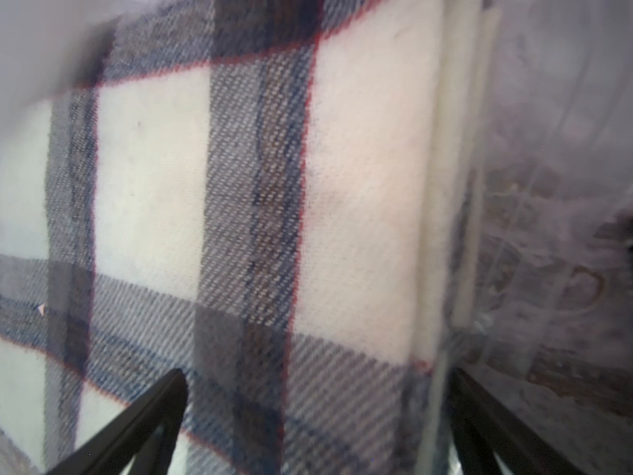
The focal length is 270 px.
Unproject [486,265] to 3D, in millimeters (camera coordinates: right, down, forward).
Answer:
(61, 9, 97)

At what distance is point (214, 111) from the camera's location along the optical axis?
0.10 m

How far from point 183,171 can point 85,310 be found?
92 mm

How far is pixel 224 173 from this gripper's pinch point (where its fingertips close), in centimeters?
7.9

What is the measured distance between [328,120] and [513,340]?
0.311 feet

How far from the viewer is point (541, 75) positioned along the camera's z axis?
9.1cm

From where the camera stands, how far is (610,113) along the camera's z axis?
0.278 feet

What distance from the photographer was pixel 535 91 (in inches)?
3.61

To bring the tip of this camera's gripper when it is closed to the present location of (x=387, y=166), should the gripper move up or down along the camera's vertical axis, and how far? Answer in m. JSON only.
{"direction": "up", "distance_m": 0.070}

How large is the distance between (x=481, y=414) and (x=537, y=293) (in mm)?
44

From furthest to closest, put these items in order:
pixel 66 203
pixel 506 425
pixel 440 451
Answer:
pixel 66 203 → pixel 440 451 → pixel 506 425

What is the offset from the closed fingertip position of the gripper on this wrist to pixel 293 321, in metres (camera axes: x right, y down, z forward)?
(-0.007, -0.020, 0.003)

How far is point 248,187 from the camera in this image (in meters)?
0.10

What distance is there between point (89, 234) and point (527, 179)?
19.2cm

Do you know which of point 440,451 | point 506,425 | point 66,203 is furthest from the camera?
point 66,203

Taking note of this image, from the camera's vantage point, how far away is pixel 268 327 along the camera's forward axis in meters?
0.10

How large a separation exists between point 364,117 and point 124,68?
0.12 m

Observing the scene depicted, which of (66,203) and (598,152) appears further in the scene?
(66,203)

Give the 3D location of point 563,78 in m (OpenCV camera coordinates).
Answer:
(0.082, -0.049, 0.089)

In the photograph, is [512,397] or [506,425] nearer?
[506,425]

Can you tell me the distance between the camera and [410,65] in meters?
0.08

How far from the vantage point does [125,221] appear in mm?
121

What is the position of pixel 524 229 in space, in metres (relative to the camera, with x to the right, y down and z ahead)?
(0.072, -0.003, 0.093)

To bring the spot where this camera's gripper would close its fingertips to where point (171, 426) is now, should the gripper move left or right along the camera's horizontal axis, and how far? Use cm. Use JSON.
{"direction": "left", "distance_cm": 4.6}

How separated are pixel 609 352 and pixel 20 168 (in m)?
0.29

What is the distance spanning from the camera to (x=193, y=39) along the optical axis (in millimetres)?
103
